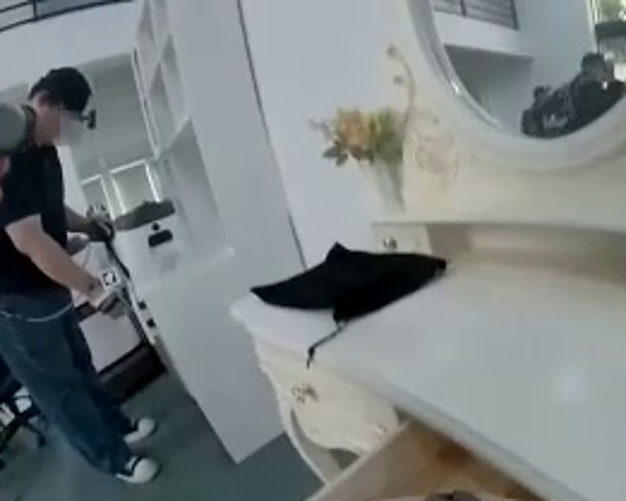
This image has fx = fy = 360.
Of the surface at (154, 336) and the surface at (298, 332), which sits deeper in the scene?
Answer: the surface at (154, 336)
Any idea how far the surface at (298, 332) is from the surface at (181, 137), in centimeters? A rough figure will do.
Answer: 136 centimeters
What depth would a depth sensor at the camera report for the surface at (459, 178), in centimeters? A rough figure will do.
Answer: 66 centimeters
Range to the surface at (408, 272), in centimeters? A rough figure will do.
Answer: 57 centimeters
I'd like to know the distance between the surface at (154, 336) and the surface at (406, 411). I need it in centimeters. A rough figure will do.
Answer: 122 centimeters
